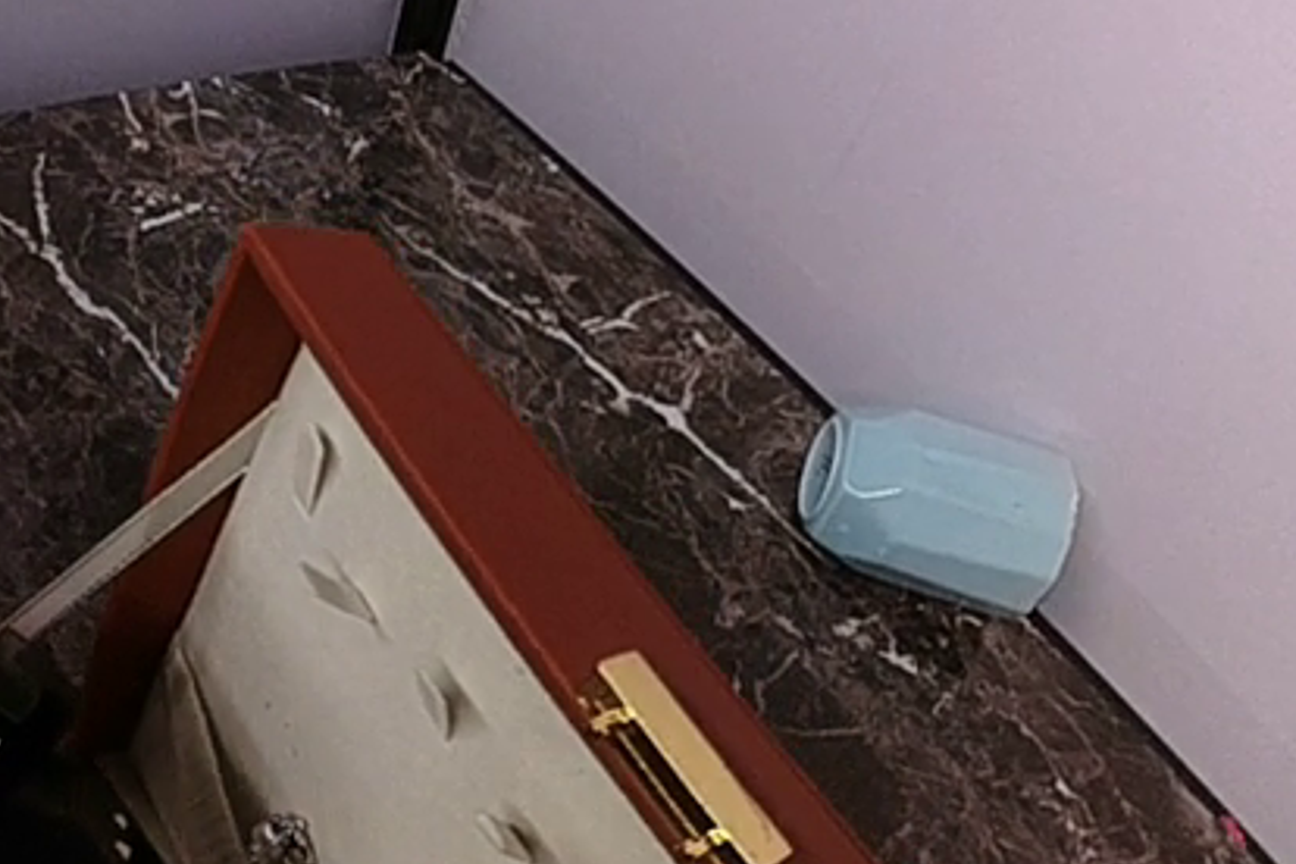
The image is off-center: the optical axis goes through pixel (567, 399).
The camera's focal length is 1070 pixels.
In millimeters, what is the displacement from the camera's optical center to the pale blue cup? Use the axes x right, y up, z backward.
(158, -43, -433)

